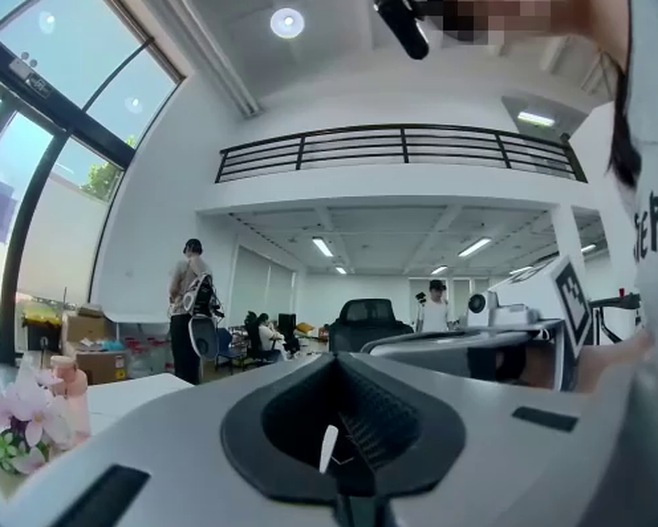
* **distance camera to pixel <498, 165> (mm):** 2102
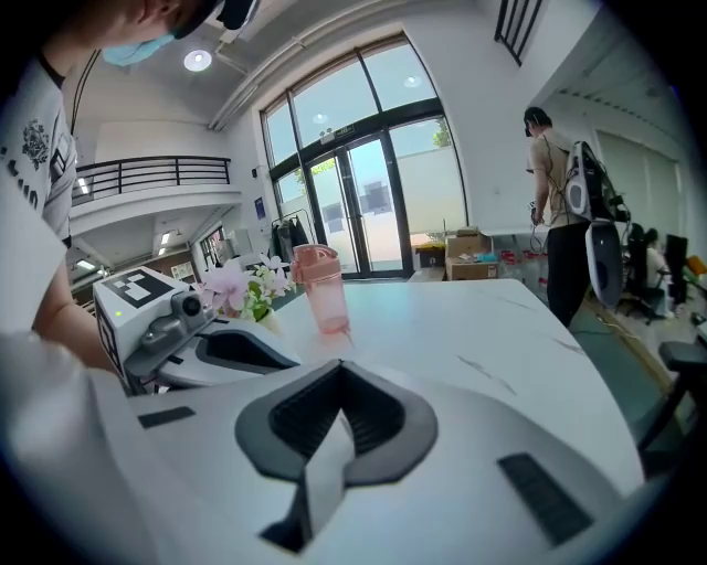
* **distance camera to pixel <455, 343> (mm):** 241
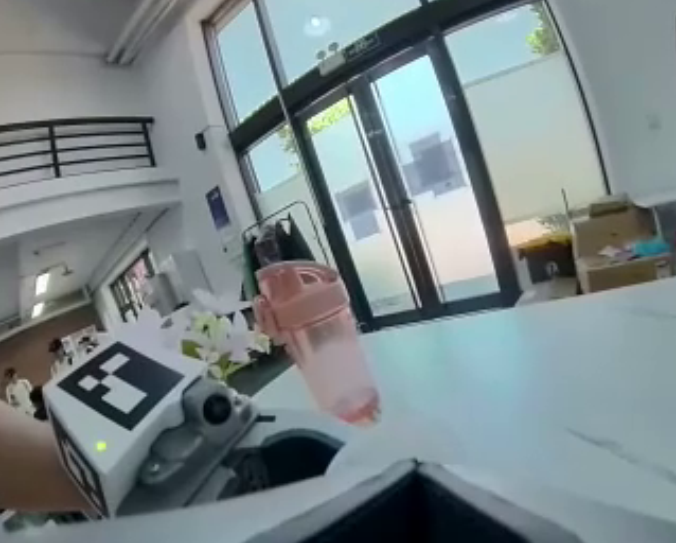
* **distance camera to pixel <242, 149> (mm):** 3663
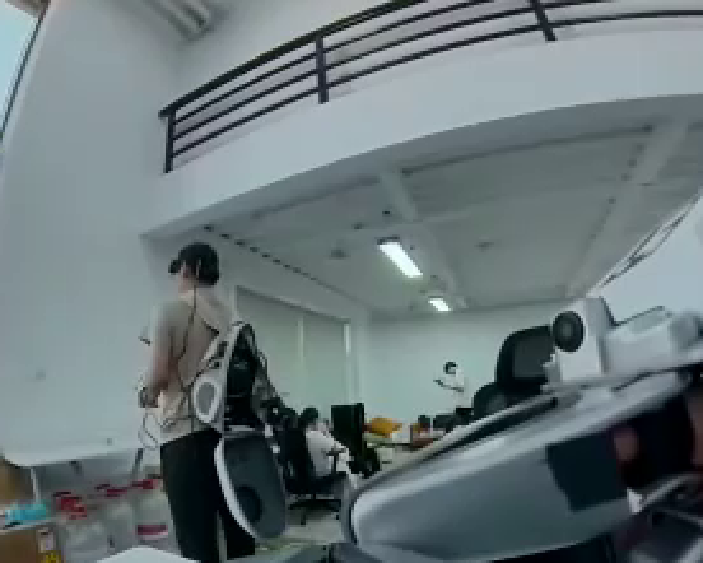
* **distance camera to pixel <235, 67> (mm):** 2975
